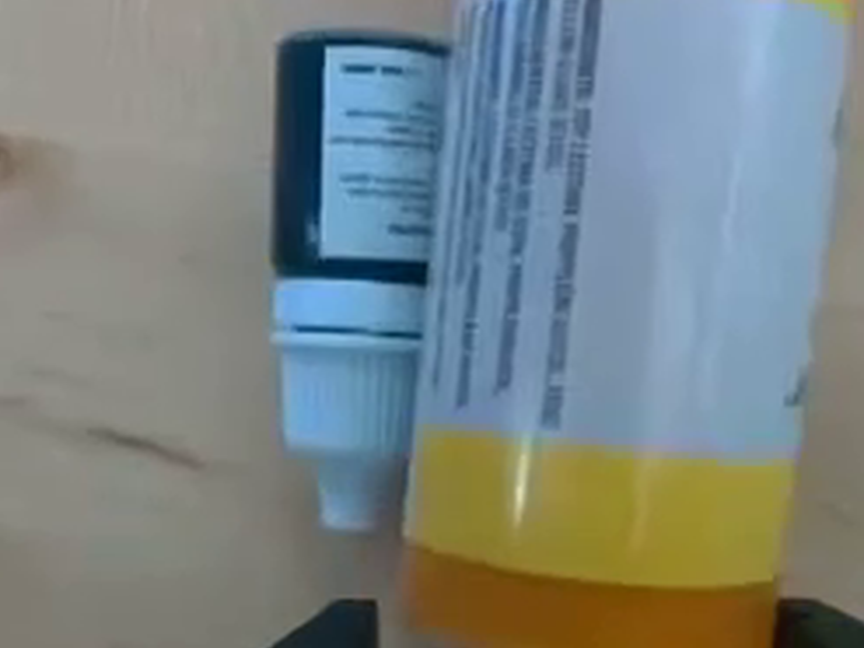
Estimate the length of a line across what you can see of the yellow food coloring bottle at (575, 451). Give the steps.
Actual size: about 3.3 cm
Opposite edges: (414, 433), (793, 476)
Size in pixels = sqrt((793 - 414)^2 + (476 - 433)^2) = 381 px
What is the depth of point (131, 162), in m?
0.13
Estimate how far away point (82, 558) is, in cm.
13.4
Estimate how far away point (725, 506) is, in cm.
9.1
